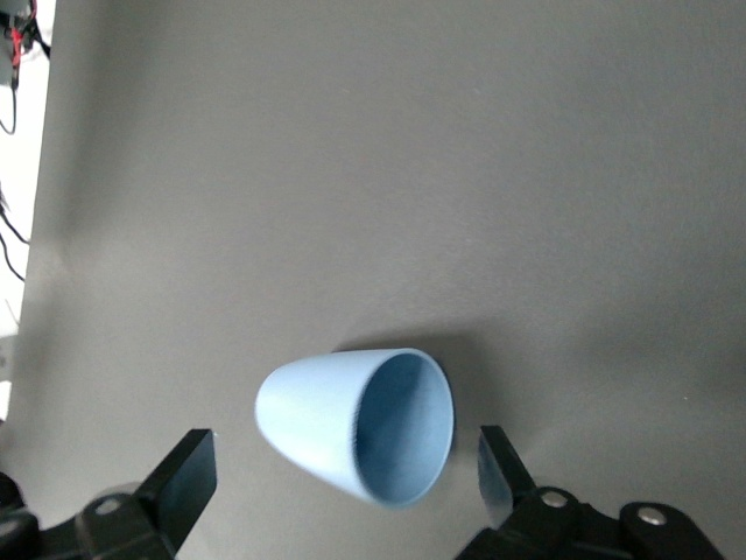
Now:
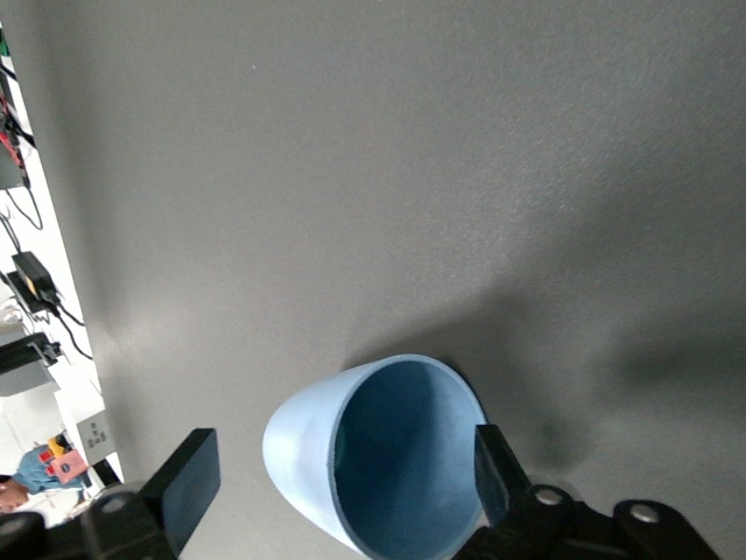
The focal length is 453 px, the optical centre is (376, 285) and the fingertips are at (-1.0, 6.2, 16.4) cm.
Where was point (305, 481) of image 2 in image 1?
[314, 441]
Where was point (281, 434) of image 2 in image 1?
[282, 397]
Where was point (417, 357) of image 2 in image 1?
[418, 352]
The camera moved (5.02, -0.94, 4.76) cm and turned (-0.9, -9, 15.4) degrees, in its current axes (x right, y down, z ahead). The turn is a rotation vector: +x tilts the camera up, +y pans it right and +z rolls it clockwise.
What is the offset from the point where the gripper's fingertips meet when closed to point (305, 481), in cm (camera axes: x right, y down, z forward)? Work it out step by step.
Match in image 1: (314, 441)
Lens distortion: small
With the camera's turn undone = (314, 441) rotated by (0.9, 9, -15.4) degrees = (427, 434)
Parallax in x = 427 - 305 = 122 px
Pixels from centre = 427 - 376 = 51 px
Depth = (focal length · move right - pixels from centre · move ahead) / parallax = (453 · 5.02 - 51 · 4.76) / 122 = (2274.06 - 242.76) / 122 = 2031.3 / 122 = 16.6 cm
Right of the camera = (x - centre x) · depth / focal length = (305 - 376) · 16.6 / 453 = -2.6 cm
Down from the camera = (y - centre y) · depth / focal length = (481 - 285) · 16.6 / 453 = 7.2 cm
Offset = (right, down, depth) - fingertips = (-2.6, 7.2, 16.6) - (-1.0, 6.2, 16.4) = (-1.6, 1.0, 0.2) cm
Between the fingers? yes
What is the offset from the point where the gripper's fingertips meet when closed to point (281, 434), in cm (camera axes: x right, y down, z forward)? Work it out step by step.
Match in image 1: (282, 397)
Lens distortion: small
With the camera's turn undone = (282, 397) rotated by (0.9, 9, -15.4) degrees = (385, 399)
Parallax in x = 385 - 281 = 104 px
Pixels from centre = 385 - 376 = 9 px
Depth = (focal length · move right - pixels from centre · move ahead) / parallax = (453 · 5.02 - 9 · 4.76) / 104 = (2274.06 - 42.84) / 104 = 2231.22 / 104 = 21.5 cm
Right of the camera = (x - centre x) · depth / focal length = (281 - 376) · 21.5 / 453 = -4.5 cm
Down from the camera = (y - centre y) · depth / focal length = (434 - 285) · 21.5 / 453 = 7.1 cm
Offset = (right, down, depth) - fingertips = (-4.5, 7.1, 21.5) - (-1.0, 6.2, 16.4) = (-3.5, 0.9, 5.1) cm
Between the fingers? no
